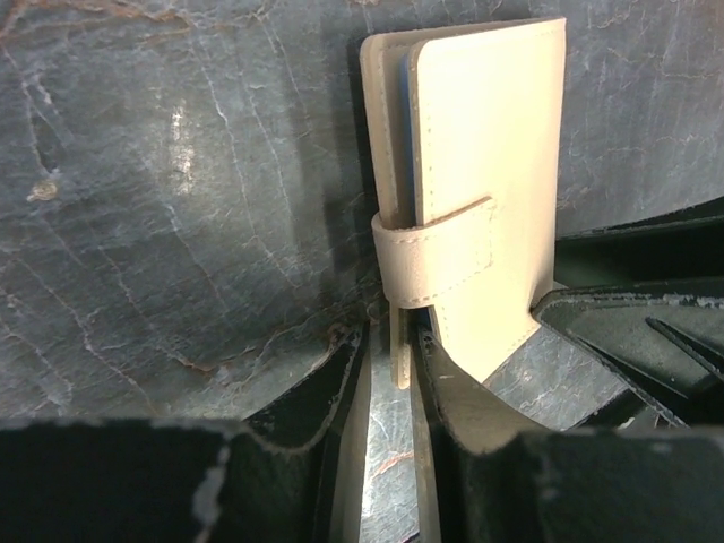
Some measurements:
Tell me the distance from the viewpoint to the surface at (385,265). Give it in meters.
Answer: 0.127 meters.
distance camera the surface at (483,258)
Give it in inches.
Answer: 5.4 inches.
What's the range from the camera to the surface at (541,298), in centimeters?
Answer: 17.4 centimeters.
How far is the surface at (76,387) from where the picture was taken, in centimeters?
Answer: 10.8 centimeters.
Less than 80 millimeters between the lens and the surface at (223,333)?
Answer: No.
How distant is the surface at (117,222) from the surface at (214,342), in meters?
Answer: 0.037 meters.
